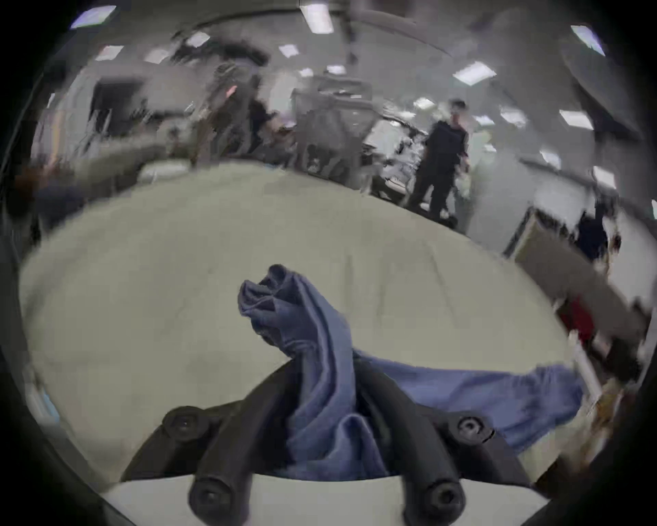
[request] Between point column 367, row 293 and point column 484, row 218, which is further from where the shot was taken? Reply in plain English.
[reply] In terms of distance to the camera, between point column 484, row 218 and point column 367, row 293 the larger belongs to point column 484, row 218.
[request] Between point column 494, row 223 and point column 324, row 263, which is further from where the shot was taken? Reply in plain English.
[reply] In terms of distance to the camera, between point column 324, row 263 and point column 494, row 223 the larger belongs to point column 494, row 223.
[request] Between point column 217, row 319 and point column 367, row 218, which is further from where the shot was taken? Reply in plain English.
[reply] In terms of distance to the camera, between point column 367, row 218 and point column 217, row 319 the larger belongs to point column 367, row 218.
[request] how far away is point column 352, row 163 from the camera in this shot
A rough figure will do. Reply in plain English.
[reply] From where the picture was taken, point column 352, row 163 is about 1040 mm away.
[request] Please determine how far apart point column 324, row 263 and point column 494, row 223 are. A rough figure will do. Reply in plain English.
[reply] distance from point column 324, row 263 to point column 494, row 223 is roughly 3532 mm
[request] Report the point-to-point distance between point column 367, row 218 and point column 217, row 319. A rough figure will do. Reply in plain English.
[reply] From point column 367, row 218 to point column 217, row 319 it is 518 mm.
